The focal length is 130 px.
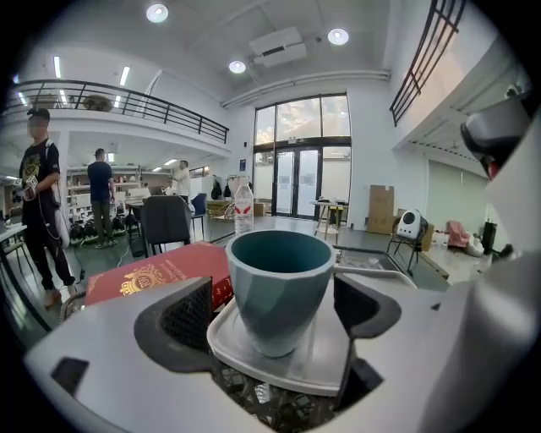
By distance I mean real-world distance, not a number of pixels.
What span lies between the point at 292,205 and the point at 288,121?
2.967 metres

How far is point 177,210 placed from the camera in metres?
0.897

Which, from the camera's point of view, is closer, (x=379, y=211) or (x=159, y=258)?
(x=159, y=258)

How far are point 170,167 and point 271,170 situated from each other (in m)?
3.920

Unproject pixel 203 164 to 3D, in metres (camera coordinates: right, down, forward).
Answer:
(-2.987, -2.224, 4.919)

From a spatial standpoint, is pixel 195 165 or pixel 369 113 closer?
pixel 369 113

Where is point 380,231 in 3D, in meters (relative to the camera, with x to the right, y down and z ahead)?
(2.846, 0.408, 2.757)

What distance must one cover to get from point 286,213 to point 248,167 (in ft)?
7.053

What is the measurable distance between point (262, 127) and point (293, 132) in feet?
4.146

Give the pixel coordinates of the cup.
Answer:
(279, 283)

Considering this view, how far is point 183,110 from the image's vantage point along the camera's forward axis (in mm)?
2720

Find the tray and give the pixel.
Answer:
(317, 359)

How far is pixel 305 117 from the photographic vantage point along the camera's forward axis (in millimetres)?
3570

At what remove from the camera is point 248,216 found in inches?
16.22

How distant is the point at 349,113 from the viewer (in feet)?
9.635

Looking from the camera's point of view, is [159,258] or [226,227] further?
[226,227]

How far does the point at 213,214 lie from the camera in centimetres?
367.9

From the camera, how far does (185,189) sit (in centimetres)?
262.6

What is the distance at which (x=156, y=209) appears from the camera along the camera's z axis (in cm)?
79.5
